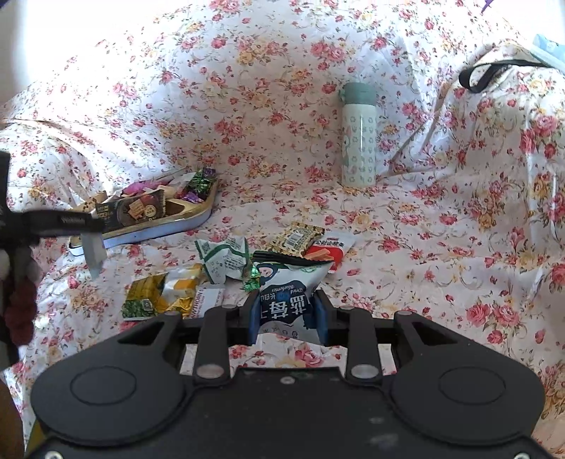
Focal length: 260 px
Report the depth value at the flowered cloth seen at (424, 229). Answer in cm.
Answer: I'd say 31.5 cm.
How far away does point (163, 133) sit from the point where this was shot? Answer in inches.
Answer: I'd estimate 18.1 in.
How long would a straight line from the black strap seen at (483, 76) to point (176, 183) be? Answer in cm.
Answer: Close to 53.8 cm.
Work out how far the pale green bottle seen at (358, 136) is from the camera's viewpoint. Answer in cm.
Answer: Looks like 41.0 cm.
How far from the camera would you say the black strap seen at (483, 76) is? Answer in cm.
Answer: Roughly 24.7 cm from the viewpoint.
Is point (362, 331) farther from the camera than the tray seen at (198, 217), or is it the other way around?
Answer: the tray seen at (198, 217)
